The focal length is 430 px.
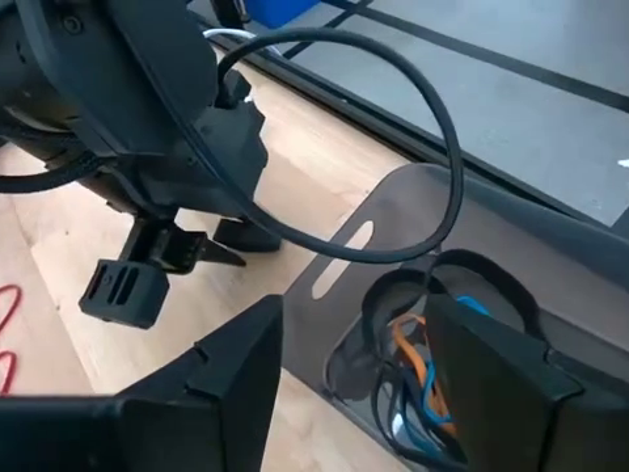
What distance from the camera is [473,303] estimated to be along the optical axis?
251mm

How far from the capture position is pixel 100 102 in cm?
13.8

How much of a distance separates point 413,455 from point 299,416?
0.081 metres

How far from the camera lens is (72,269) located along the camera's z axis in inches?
14.81

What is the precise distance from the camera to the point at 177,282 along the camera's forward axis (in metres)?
0.339

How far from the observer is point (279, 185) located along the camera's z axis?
373mm

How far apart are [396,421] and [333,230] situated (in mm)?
156

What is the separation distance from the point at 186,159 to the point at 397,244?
0.478 ft

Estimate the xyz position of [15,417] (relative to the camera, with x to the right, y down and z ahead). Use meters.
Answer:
(-0.025, 0.015, 0.035)

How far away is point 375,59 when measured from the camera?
1843 mm

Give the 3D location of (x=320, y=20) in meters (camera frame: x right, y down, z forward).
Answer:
(0.030, -1.089, 2.135)

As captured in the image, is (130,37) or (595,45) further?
(595,45)

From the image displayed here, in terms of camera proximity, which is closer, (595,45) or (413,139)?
(413,139)

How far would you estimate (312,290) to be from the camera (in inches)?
9.05

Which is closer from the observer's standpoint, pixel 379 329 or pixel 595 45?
pixel 379 329

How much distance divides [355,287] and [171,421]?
226 millimetres

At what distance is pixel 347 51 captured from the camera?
75.95 inches

